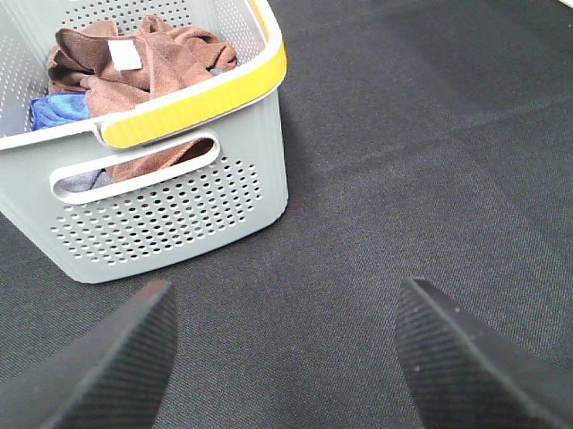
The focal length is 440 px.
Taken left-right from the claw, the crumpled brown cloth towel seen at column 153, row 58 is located five inches left.
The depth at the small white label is eighteen inches.
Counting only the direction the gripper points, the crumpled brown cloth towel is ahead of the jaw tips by fifteen inches.
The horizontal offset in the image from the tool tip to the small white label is six inches left.
